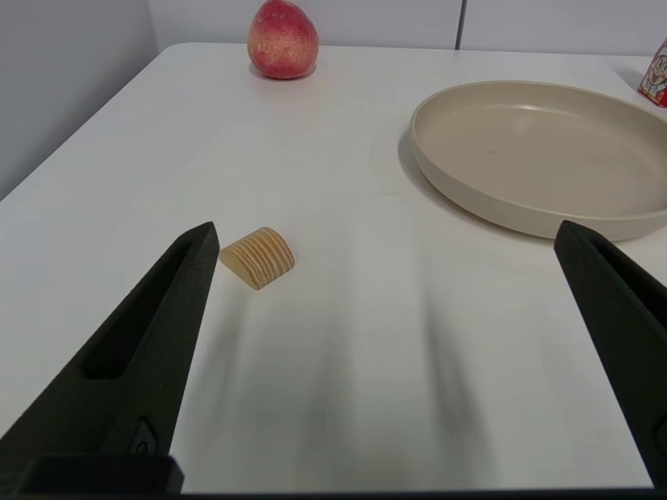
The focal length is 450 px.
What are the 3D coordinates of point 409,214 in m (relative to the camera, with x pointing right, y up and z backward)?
(0.053, 0.024, -0.309)

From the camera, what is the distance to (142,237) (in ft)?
0.965

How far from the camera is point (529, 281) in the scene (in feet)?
0.843

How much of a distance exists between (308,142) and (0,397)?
27.5 centimetres

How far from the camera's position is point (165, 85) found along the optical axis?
0.488 metres

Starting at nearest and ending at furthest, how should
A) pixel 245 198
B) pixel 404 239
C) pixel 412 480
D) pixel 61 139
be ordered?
1. pixel 412 480
2. pixel 404 239
3. pixel 245 198
4. pixel 61 139

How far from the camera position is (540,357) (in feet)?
0.710

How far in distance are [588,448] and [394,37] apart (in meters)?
0.548

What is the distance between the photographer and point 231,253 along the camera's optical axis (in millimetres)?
261

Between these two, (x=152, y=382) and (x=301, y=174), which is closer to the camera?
(x=152, y=382)

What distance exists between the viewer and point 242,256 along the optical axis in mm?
257

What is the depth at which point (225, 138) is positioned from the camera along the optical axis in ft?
1.299

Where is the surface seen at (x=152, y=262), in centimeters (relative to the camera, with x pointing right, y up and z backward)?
(-10.9, -0.7, -27.6)

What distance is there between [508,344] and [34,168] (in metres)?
0.385

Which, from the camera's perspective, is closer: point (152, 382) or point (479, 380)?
point (152, 382)

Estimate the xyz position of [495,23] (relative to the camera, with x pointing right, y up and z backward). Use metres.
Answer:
(0.208, 0.292, -0.566)

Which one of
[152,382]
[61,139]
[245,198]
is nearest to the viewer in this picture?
[152,382]

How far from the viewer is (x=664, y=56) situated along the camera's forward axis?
43.5 cm

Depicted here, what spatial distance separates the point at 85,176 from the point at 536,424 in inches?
13.66

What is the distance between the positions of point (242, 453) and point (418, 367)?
0.290 ft

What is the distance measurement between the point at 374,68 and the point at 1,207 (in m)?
0.395

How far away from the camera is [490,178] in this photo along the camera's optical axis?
1.108ft

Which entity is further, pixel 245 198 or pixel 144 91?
pixel 144 91
